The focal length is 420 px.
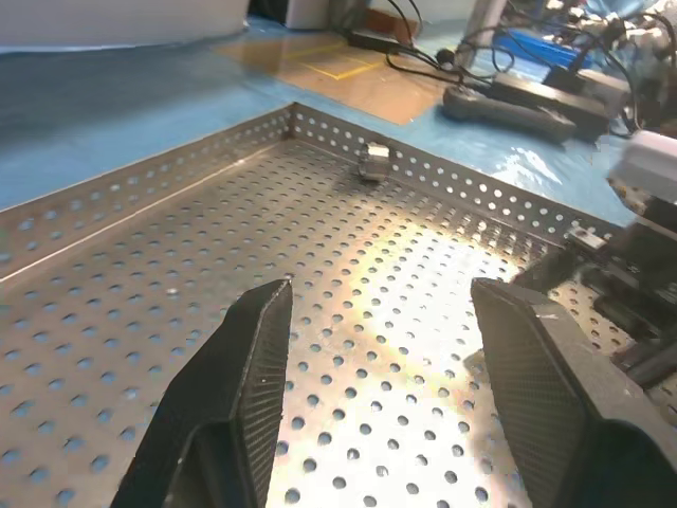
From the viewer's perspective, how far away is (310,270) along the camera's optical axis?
28.2 cm

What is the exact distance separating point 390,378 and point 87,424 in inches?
5.66

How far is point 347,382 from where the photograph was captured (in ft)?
0.711

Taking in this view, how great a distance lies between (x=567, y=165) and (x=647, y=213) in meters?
0.405

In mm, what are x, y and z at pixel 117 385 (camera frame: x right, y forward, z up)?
(-102, 188, -60)

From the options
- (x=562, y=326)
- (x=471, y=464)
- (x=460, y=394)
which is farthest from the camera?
(x=460, y=394)

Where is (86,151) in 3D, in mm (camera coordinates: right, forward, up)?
(-213, 344, 86)

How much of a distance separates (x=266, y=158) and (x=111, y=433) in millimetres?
290

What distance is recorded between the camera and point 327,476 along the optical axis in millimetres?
177

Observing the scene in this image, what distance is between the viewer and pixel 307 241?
0.308 m

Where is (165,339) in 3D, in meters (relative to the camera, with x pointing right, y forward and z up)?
(-0.091, 0.214, -0.044)

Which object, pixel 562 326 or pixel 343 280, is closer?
pixel 562 326

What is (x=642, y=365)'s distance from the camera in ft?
0.673

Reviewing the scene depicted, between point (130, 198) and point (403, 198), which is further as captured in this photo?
point (403, 198)

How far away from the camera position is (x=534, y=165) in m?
0.543

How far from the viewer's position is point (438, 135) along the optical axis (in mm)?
563

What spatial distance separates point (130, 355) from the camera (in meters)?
0.203

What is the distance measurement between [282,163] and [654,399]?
33.9 centimetres

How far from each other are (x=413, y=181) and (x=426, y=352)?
21.8 cm

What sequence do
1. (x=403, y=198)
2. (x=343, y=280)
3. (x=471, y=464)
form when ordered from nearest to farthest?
(x=471, y=464), (x=343, y=280), (x=403, y=198)

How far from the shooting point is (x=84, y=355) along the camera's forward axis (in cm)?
19.7

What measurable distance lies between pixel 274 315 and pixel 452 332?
7.72 inches

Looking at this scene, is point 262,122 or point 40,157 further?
point 262,122
